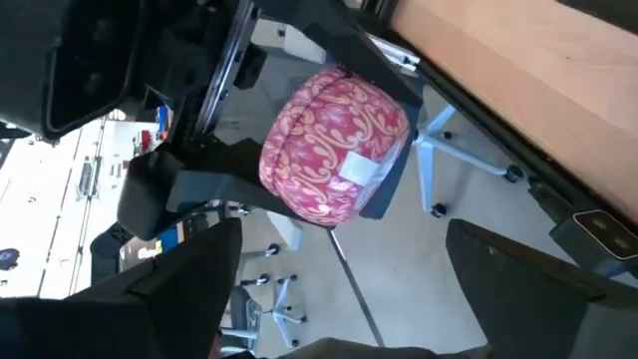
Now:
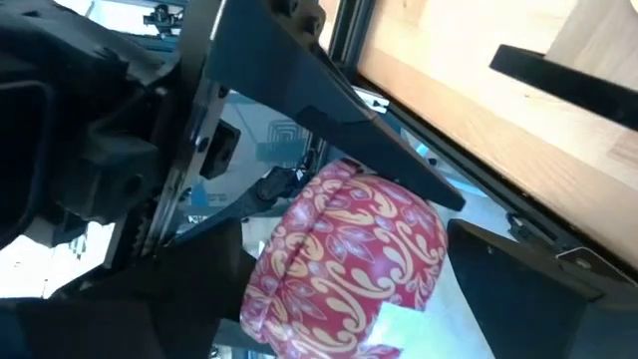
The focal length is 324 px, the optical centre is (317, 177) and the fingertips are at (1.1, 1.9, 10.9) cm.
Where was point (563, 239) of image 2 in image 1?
[582, 203]
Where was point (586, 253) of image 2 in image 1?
[603, 216]
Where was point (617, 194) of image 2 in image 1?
out of view
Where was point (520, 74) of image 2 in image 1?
[587, 7]
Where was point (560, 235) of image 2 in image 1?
[580, 199]
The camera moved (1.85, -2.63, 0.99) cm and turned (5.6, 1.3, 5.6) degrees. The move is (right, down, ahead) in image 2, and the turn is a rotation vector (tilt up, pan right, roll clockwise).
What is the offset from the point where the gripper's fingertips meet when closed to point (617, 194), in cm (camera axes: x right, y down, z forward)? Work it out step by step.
In image 1: out of view, so can't triangulate
Depth ≈ 25.1 cm
Right of the camera ≈ 23.5 cm
Down from the camera ≈ 1.4 cm
Offset = (right, down, depth) - fingertips = (23.5, 1.4, 25.1) - (1.1, 1.9, 10.9) = (22.4, -0.5, 14.2) cm
Between the fingers? no
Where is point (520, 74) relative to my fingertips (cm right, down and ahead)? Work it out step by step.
In image 1: (587, 7)
Lens distortion: small
With the camera's turn undone = (587, 7) rotated by (-5.6, -1.3, -5.6) degrees = (547, 25)
Shift in y = 25 - 74 = -49 px
Pixels from centre = 25 - 177 = -152 px
Depth = (focal length × move down - pixels from centre × move ahead) / shift = (324 × (-2.63) - (-152) × 0.99) / (-49) = (-852.12 - (-150.48)) / (-49) = -701.64 / (-49) = 14.3 cm
Right of the camera ≈ 9.1 cm
Down from the camera ≈ -4.6 cm
Offset = (right, down, depth) - fingertips = (9.1, -4.6, 14.3) - (1.1, 1.9, 10.9) = (8.0, -6.5, 3.4) cm
Between the fingers? no
